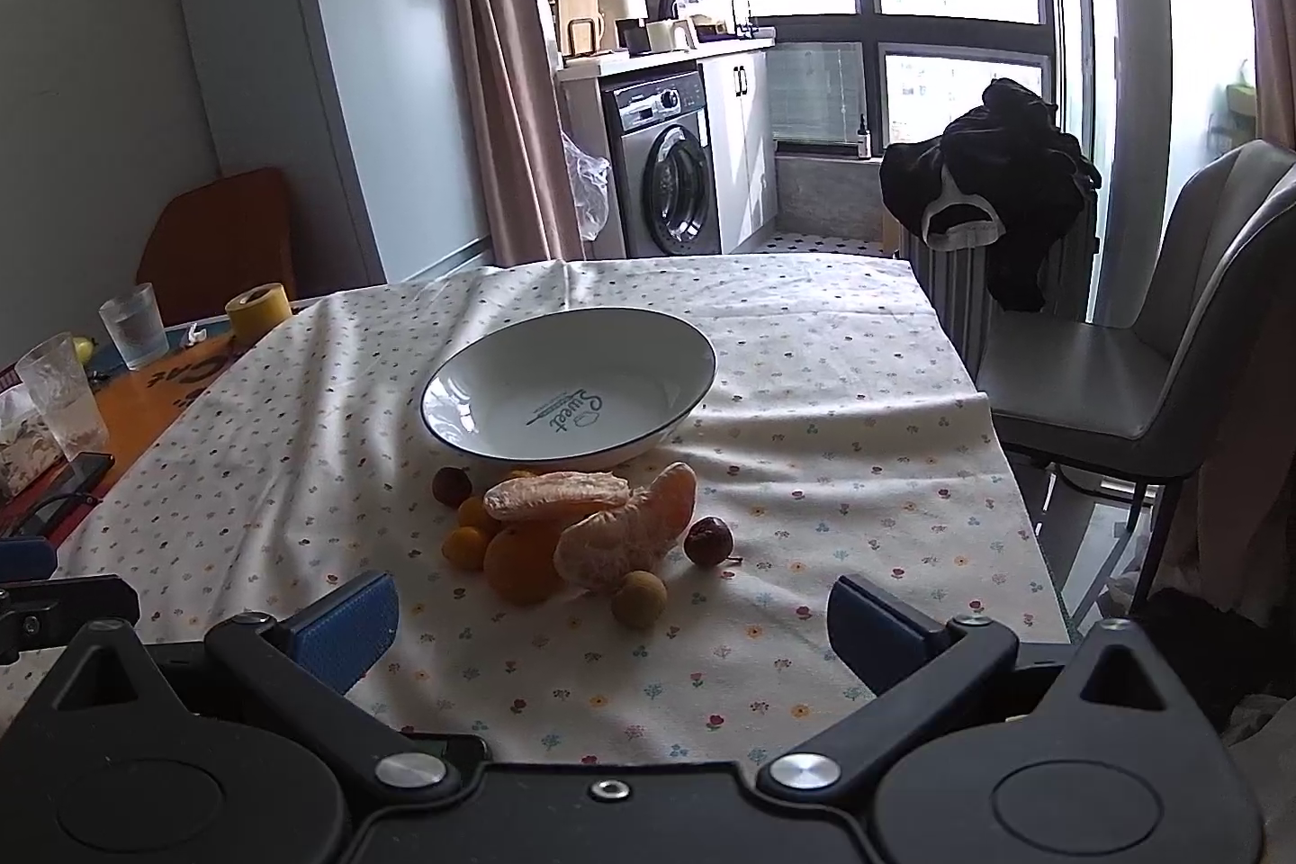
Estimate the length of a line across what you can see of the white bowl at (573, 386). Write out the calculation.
Physical size ≈ 20.5 cm
Opposite edges: (418, 393), (712, 387)
Size in pixels = √((712 - 418)² + (393 - 387)²) = 294 px
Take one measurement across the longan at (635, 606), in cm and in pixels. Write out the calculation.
Physical size ≈ 2.9 cm
Opposite edges: (623, 627), (654, 575)
Size in pixels = √((654 - 623)² + (627 - 575)²) = 61 px
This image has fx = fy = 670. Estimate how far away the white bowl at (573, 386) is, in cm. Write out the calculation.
Distance = focal length × physical size / size in pixels = 670 × 20.5 / 294 = 46.7 cm
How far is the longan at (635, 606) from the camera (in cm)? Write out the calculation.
Distance = focal length × physical size / size in pixels = 670 × 2.9 / 61 = 31.9 cm
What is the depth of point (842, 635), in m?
0.122
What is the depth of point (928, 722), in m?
0.063
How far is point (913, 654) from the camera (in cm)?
9.3
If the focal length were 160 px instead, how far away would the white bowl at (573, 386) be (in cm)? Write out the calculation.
Distance = focal length × physical size / size in pixels = 160 × 20.5 / 294 = 11.2 cm
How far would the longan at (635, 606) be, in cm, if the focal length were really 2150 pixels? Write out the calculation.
Distance = focal length × physical size / size in pixels = 2150 × 2.9 / 61 = 102.2 cm
